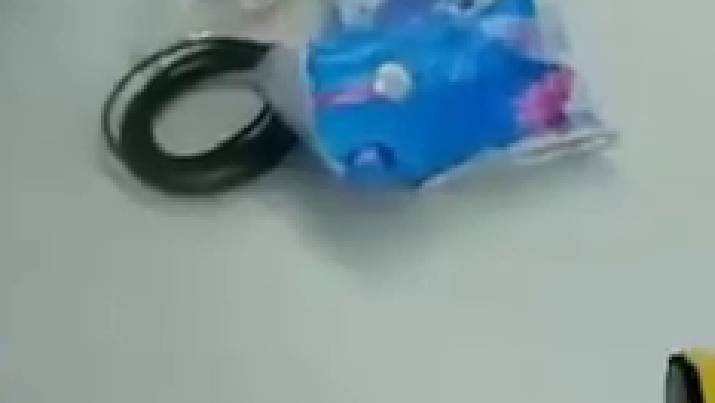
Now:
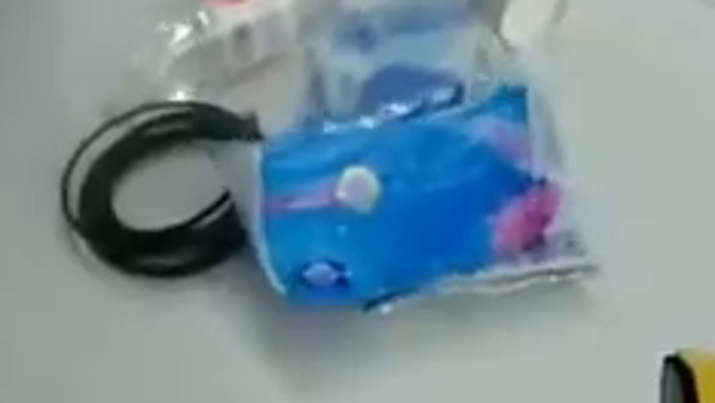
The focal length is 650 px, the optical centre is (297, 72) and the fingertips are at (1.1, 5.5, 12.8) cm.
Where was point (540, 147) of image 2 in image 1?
[548, 39]
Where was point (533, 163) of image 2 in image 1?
[544, 53]
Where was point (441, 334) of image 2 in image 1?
[484, 208]
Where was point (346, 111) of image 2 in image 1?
[366, 29]
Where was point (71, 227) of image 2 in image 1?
[115, 160]
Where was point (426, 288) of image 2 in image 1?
[467, 162]
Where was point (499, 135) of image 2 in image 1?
[511, 31]
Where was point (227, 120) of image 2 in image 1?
[252, 50]
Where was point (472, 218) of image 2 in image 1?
[498, 100]
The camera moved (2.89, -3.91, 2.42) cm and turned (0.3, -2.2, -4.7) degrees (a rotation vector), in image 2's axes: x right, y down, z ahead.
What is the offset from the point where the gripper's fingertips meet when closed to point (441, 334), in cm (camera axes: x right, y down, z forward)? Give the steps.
In image 1: (484, 208)
Lens distortion: too large to triangulate
Depth by eye ≈ 25.1 cm
Right of the camera ≈ 6.0 cm
Down from the camera ≈ 11.0 cm
Offset = (right, down, depth) - fingertips = (6.0, 11.0, 25.1) - (1.1, 5.5, 12.8) = (4.9, 5.5, 12.3) cm
Would the fingertips close on that exact spot? no
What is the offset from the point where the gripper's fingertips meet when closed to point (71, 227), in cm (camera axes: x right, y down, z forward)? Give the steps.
In image 1: (115, 160)
Lens distortion: too large to triangulate
Depth by eye ≈ 31.2 cm
Right of the camera ≈ -11.5 cm
Down from the camera ≈ 8.0 cm
Offset = (right, down, depth) - fingertips = (-11.5, 8.0, 31.2) - (1.1, 5.5, 12.8) = (-12.6, 2.5, 18.4) cm
Would the fingertips close on that exact spot? no
